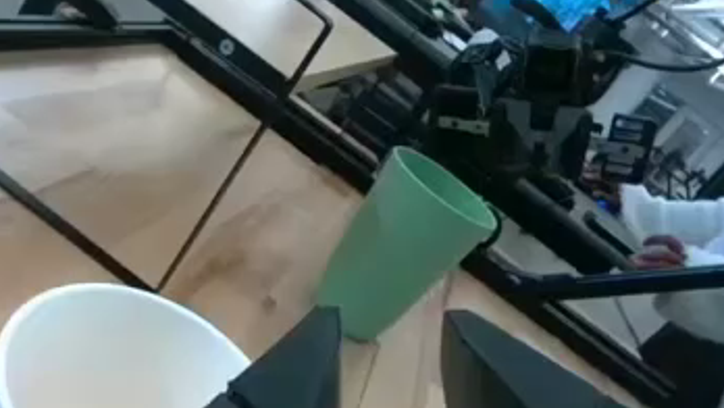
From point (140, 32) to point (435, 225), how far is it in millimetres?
496

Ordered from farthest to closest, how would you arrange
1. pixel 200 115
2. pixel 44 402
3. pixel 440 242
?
1. pixel 200 115
2. pixel 440 242
3. pixel 44 402

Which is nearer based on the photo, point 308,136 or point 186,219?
point 186,219

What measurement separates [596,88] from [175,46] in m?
0.547

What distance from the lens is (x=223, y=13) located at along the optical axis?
0.403m

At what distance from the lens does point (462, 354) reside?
93 mm

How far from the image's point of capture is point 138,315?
229mm

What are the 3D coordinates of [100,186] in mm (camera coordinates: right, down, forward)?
(-205, -14, 517)

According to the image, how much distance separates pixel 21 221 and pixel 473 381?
0.410 m

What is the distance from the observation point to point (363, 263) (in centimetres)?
55.9

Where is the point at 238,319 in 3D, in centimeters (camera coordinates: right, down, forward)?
(-9.2, 8.5, 49.2)

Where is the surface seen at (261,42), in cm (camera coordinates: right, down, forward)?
(-6.1, -9.6, 40.1)

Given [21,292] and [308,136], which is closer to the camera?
[21,292]

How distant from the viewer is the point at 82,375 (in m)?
0.222

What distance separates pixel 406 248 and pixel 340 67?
0.494 feet

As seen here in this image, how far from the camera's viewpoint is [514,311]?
94.3 centimetres

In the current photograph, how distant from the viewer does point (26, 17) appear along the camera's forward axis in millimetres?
631

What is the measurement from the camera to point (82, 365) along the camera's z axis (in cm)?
22.1

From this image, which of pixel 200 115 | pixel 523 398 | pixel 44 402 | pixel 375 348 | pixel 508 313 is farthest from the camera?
pixel 508 313

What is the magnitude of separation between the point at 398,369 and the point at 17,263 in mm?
320

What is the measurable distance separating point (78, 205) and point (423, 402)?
0.314 m

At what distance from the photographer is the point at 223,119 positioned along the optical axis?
2.551 ft
